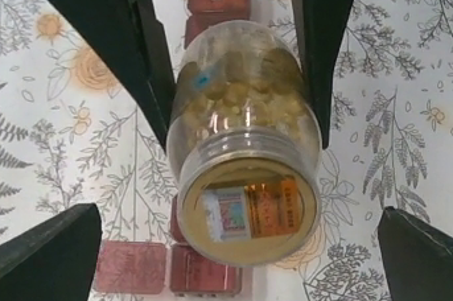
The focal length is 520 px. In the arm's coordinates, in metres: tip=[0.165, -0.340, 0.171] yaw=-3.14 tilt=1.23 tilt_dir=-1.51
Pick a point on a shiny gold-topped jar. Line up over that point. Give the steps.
Shiny gold-topped jar: pixel (244, 141)
Going straight down, the gripper lands at: (239, 219)
Offset right in the picture ≈ 0.004 m
Offset up in the picture ≈ 0.017 m
Picture right, in the arm's axes = (cos(yaw), sin(yaw)) = (cos(-3.14), sin(-3.14)) = (-1.000, -0.002)
Picture up, in the arm's axes = (-sin(yaw), cos(yaw)) = (0.002, -1.000)
Move = offset right × picture right + offset up × picture up = 0.004 × (-1.000, -0.002) + 0.017 × (0.002, -1.000) = (-0.004, -0.017) m
Goal = tip + move = (0.165, -0.340) + (-0.004, -0.017) = (0.161, -0.357) m
Length of the move = √((-0.004)² + (-0.017)²) = 0.017 m
Lined up before moving (within 0.02 m)? 0.017 < 0.02, so yes
